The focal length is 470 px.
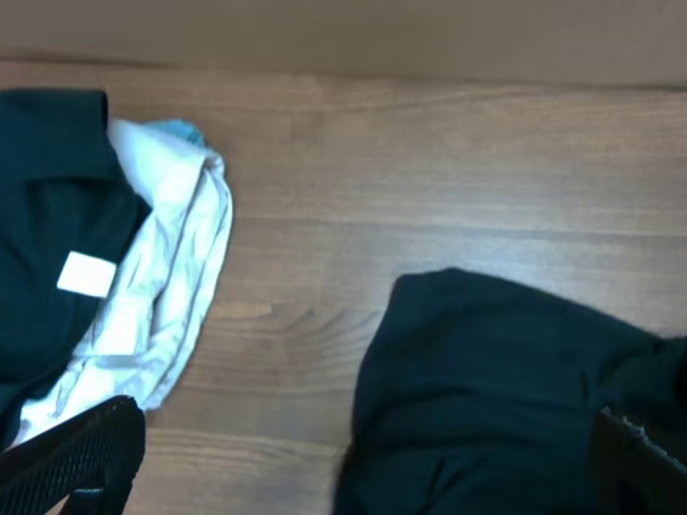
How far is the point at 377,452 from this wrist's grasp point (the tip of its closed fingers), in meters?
0.34

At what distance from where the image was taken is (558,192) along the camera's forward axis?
1.510 feet

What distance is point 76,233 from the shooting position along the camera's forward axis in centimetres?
36.1

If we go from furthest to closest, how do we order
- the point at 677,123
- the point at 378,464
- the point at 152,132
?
the point at 677,123 → the point at 152,132 → the point at 378,464

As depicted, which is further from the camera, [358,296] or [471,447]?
[358,296]

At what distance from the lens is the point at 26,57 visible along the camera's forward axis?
52.7 cm

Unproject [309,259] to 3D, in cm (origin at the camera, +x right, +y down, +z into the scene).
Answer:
(-3.2, 0.2, 46.5)

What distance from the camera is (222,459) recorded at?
0.43 m

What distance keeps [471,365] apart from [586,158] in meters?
0.25

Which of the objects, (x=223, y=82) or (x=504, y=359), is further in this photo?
(x=223, y=82)

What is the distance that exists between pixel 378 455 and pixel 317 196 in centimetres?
25.3

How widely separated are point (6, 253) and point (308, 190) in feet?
0.84

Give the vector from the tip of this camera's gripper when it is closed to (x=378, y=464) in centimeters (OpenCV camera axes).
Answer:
(2.6, 14.4, 30.2)

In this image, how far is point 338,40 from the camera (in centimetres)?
44.0

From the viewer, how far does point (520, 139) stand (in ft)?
1.56

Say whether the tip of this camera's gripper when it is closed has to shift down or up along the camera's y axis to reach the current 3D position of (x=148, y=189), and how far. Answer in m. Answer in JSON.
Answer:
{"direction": "up", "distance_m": 0.092}

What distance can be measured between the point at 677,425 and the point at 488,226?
245 millimetres

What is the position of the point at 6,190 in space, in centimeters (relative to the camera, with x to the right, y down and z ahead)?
(-24.9, -4.9, 35.6)

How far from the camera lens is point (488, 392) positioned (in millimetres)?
413

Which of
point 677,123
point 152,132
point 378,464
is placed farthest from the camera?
point 677,123

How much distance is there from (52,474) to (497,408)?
39.7 cm

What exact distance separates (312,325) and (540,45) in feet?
1.11

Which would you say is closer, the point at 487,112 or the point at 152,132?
the point at 152,132

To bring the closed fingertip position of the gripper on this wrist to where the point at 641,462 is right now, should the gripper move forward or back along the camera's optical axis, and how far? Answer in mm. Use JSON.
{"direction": "back", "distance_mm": 21}

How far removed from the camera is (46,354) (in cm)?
35.0

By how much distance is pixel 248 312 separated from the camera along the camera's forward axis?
0.46m

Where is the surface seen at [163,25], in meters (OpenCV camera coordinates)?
(-0.165, -0.215, 0.438)
